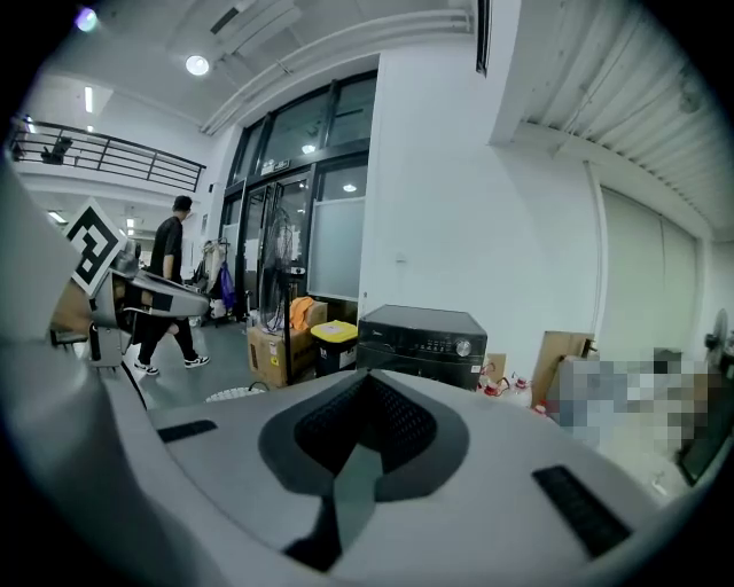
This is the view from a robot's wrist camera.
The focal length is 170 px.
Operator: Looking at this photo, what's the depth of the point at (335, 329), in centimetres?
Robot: 146.3 centimetres
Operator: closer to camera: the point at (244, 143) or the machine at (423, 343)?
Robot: The machine at (423, 343)
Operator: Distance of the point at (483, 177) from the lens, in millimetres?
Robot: 1168 millimetres
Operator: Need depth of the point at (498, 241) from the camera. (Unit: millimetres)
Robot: 1179 millimetres
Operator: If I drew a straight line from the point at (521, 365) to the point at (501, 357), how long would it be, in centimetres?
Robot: 24.5 centimetres
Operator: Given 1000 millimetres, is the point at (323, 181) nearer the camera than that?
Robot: Nope
